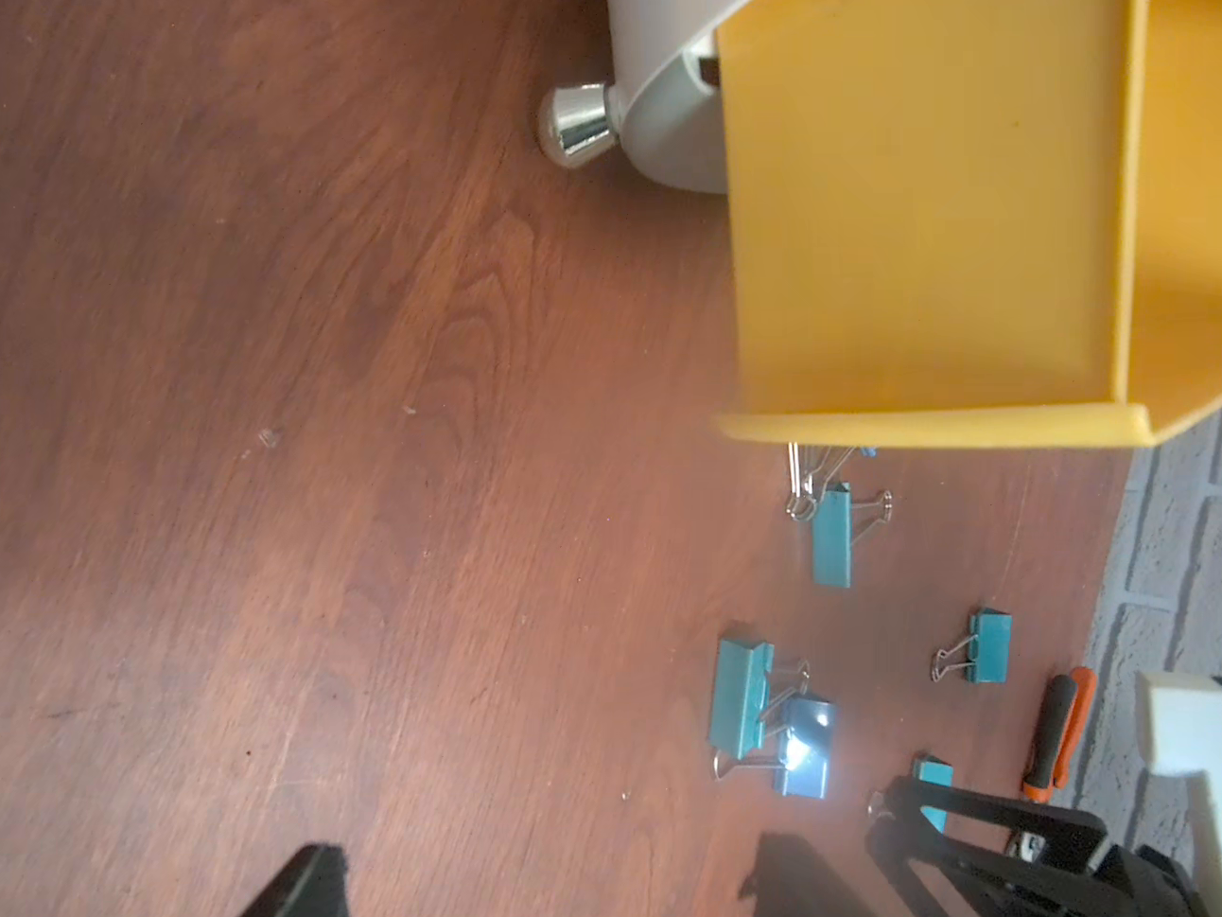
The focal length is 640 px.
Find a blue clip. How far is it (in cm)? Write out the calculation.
Location: (989, 626)
Edge pixels: (969, 681), (973, 613)
Size in pixels = √((973 − 969)² + (681 − 613)²) = 68 px
Real size ≈ 5.0 cm
Distance = focal length × real size ÷ size in pixels = 640 × 5.0 ÷ 68 = 47.1 cm
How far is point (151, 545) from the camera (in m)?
0.173
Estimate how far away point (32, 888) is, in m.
0.166
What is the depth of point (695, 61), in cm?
14.3
